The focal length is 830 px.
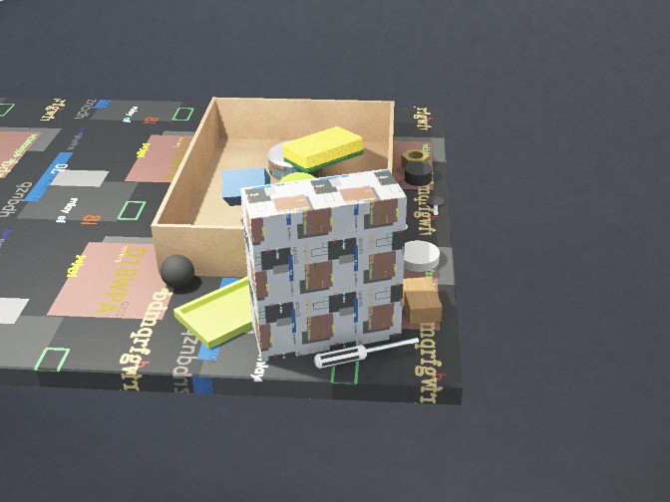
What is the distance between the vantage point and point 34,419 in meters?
2.023

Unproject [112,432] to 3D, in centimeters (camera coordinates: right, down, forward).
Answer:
(-52.8, 43.1, 198.5)

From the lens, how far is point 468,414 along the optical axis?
2.018 metres

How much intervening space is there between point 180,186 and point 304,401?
1.013m

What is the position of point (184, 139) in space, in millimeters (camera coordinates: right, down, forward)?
(-255, -189, 1421)

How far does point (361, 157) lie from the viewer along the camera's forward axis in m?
1.354

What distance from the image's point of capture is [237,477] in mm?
1867

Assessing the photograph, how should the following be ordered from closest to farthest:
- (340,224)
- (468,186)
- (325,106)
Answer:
(340,224)
(325,106)
(468,186)

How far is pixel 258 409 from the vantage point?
80.37 inches

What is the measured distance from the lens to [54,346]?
0.978 metres

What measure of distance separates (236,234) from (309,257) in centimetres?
19.3

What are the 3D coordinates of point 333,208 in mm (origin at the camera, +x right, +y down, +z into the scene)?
(-2, -44, 859)

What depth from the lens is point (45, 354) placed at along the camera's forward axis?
3.169ft

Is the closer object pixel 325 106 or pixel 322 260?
pixel 322 260

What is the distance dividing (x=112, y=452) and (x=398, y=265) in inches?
49.29

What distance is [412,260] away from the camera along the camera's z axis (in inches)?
42.99

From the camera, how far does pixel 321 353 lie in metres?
0.937

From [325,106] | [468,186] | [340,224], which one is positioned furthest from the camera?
[468,186]

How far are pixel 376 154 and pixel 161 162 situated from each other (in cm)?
34.9

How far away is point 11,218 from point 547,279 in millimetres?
1680

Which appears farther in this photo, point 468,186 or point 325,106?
point 468,186

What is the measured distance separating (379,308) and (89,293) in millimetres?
380
